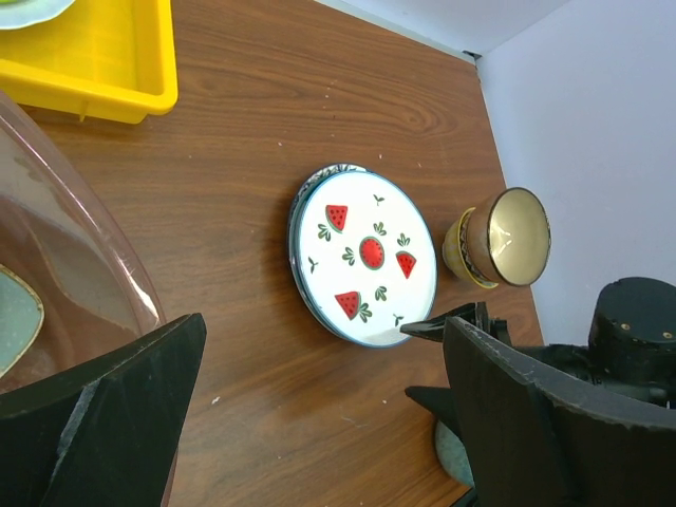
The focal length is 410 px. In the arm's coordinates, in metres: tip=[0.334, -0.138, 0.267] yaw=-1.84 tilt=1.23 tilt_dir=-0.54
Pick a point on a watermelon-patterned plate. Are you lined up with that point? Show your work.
Watermelon-patterned plate: at (362, 258)
Where the gripper would land if it went straight down: (144, 357)
Offset right in the picture ≈ 0.213 m
Offset up in the picture ≈ 0.119 m
Picture right, in the arm's axes = (cos(yaw), sin(yaw)) = (cos(-1.84), sin(-1.84)) = (-0.266, -0.964)
Picture up, in the arm's axes = (-sin(yaw), cos(yaw)) = (0.964, -0.266)
Move = offset right × picture right + offset up × picture up = 0.213 × (-0.266, -0.964) + 0.119 × (0.964, -0.266) = (0.058, -0.237) m
Target = tip + move = (0.334, -0.138) + (0.058, -0.237) = (0.392, -0.375) m
Length of the move = √(0.058² + (-0.237)²) = 0.244 m
Lined up (within 0.02 m)? 0.244 ≥ 0.02, so no
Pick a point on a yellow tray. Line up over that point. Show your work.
Yellow tray: at (99, 60)
Where the gripper would land if it went straight down: (144, 357)
Offset right in the picture ≈ -0.075 m
Offset up in the picture ≈ 0.255 m
Picture right, in the arm's axes = (cos(yaw), sin(yaw)) = (cos(-1.84), sin(-1.84)) = (-0.266, -0.964)
Picture up, in the arm's axes = (-sin(yaw), cos(yaw)) = (0.964, -0.266)
Move = offset right × picture right + offset up × picture up = -0.075 × (-0.266, -0.964) + 0.255 × (0.964, -0.266) = (0.266, 0.004) m
Target = tip + move = (0.334, -0.138) + (0.266, 0.004) = (0.600, -0.134) m
Length of the move = √(0.266² + 0.004²) = 0.266 m
Already lined up (within 0.02 m)? 0.266 ≥ 0.02, so no
